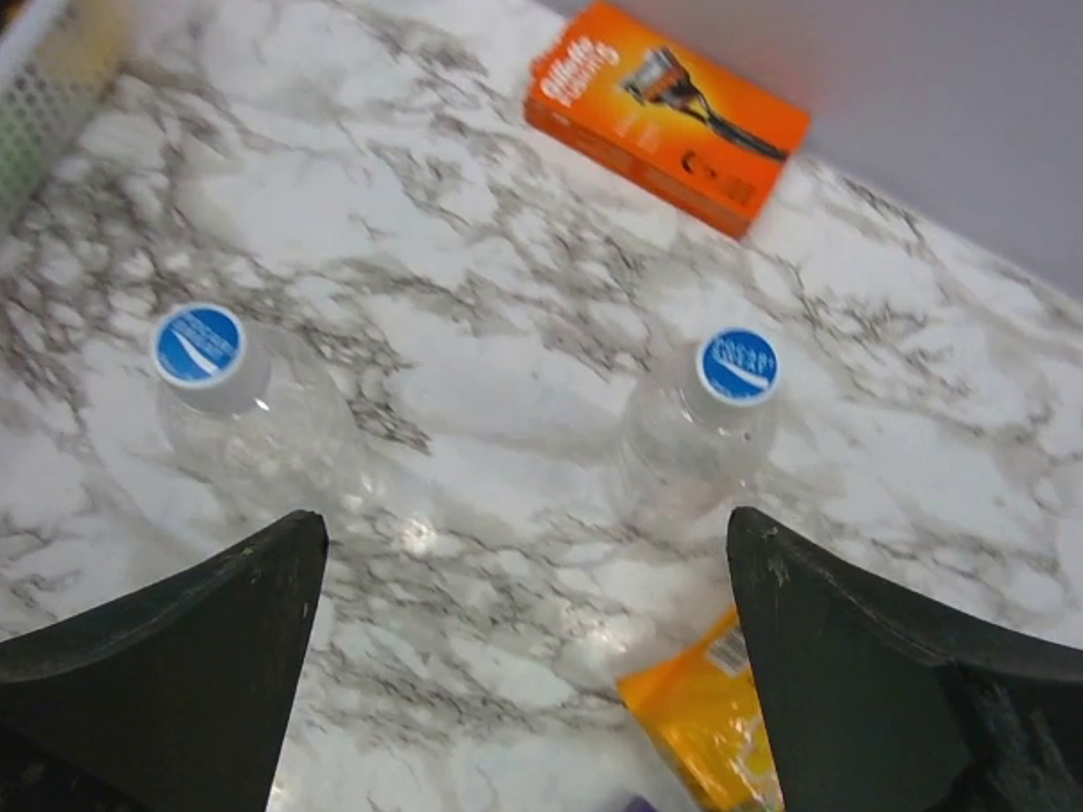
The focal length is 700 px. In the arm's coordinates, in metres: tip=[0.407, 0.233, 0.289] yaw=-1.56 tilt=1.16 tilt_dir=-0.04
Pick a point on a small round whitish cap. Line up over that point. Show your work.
Small round whitish cap: pixel (208, 358)
Where the gripper would land: (491, 599)
Gap right in the image ~ -0.092 m
Gap up in the image ~ 0.060 m
Image right, in the arm's axes = (cos(yaw), sin(yaw)) = (cos(-1.56), sin(-1.56)) = (0.011, -1.000)
Image up, in the arm's axes = (-sin(yaw), cos(yaw)) = (1.000, 0.011)
Move = gap right * image right + gap up * image up = -0.092 * (0.011, -1.000) + 0.060 * (1.000, 0.011) = (0.059, 0.093) m
Goal = tip + move = (0.407, 0.233) + (0.059, 0.093) = (0.466, 0.326) m
Length of the move = sqrt(0.059**2 + 0.093**2) = 0.110 m
Lined up before the move (within 0.02 m)? 0.110 >= 0.02, so no
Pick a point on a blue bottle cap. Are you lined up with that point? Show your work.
Blue bottle cap: pixel (738, 367)
Where the gripper would land: (491, 599)
Gap right in the image ~ 0.081 m
Gap up in the image ~ 0.067 m
Image right, in the arm's axes = (cos(yaw), sin(yaw)) = (cos(-1.56), sin(-1.56)) = (0.011, -1.000)
Image up, in the arm's axes = (-sin(yaw), cos(yaw)) = (1.000, 0.011)
Move = gap right * image right + gap up * image up = 0.081 * (0.011, -1.000) + 0.067 * (1.000, 0.011) = (0.068, -0.080) m
Goal = tip + move = (0.407, 0.233) + (0.068, -0.080) = (0.475, 0.153) m
Length of the move = sqrt(0.068**2 + (-0.080)**2) = 0.105 m
Lined up (within 0.02 m)? 0.105 >= 0.02, so no
